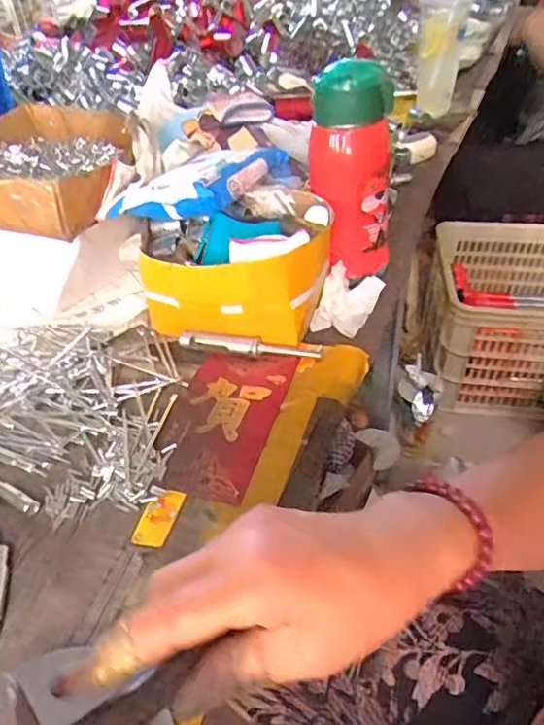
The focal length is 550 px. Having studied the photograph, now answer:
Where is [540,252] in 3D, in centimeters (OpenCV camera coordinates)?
(63.8, -26.2, 130.4)

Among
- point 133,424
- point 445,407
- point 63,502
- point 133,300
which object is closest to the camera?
point 63,502

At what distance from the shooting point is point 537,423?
3.987 ft

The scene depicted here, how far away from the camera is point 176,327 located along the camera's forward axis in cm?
53.3

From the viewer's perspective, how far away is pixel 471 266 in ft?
4.404

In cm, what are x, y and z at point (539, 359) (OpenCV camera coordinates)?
(53.9, -0.7, 110.5)

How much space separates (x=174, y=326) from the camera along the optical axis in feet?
1.754

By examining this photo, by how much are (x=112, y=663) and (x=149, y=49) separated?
1062mm

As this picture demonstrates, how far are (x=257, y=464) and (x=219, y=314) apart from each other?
0.496ft

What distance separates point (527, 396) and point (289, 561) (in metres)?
1.075

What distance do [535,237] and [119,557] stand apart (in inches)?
48.79

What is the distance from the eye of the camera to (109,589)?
1.149 feet

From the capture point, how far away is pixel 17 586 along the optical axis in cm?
35.4

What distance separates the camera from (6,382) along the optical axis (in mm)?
496

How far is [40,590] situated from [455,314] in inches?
35.08

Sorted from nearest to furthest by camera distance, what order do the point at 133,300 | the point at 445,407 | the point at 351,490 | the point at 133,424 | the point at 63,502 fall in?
the point at 63,502
the point at 133,424
the point at 133,300
the point at 351,490
the point at 445,407

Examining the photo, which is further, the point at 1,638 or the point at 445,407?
the point at 445,407

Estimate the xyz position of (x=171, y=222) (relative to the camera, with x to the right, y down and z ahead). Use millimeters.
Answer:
(-98, -137, 534)

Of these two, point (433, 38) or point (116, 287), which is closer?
point (116, 287)

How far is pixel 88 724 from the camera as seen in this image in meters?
0.222

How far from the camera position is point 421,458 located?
1156mm

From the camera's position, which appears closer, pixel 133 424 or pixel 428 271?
pixel 133 424

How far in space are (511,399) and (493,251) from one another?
1.227 ft
